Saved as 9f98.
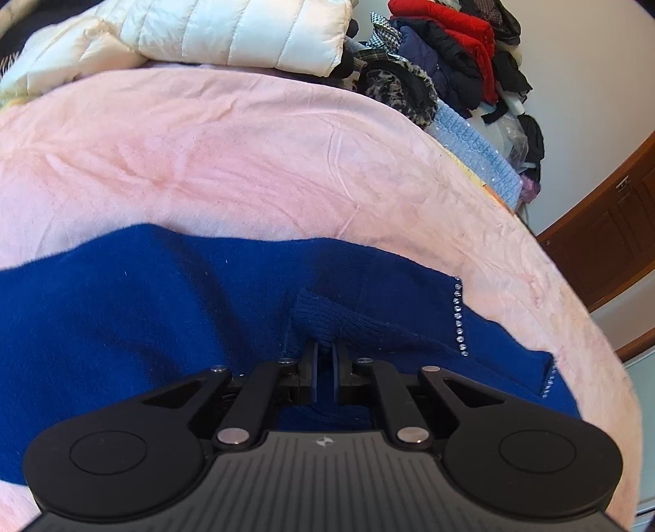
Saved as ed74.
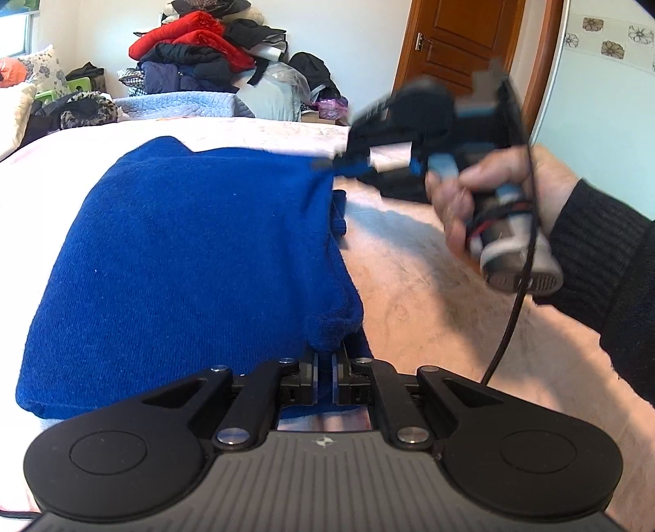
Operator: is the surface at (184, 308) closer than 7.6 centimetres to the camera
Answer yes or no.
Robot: no
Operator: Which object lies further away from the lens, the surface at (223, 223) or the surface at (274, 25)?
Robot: the surface at (274, 25)
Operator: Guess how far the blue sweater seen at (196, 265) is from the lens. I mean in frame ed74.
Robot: about 17.4 centimetres
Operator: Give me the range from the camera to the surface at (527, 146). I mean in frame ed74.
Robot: about 14.7 centimetres
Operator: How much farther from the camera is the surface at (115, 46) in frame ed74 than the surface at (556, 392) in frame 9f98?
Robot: 119.5 centimetres
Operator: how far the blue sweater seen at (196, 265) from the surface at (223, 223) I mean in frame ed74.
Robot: about 4.0 centimetres
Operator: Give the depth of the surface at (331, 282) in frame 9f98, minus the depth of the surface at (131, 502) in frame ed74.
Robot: 15.1 centimetres
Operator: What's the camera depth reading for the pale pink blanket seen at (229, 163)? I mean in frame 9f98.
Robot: about 21.0 centimetres
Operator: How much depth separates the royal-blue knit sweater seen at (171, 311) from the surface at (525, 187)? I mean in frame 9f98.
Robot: about 135.9 centimetres
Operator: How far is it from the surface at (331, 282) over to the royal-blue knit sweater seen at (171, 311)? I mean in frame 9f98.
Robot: about 9.4 centimetres
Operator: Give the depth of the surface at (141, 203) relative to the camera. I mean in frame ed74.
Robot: about 19.1 centimetres
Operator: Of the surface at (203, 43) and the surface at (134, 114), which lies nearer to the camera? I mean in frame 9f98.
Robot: the surface at (134, 114)
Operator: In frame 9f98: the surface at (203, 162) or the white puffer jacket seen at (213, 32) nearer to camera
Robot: the surface at (203, 162)
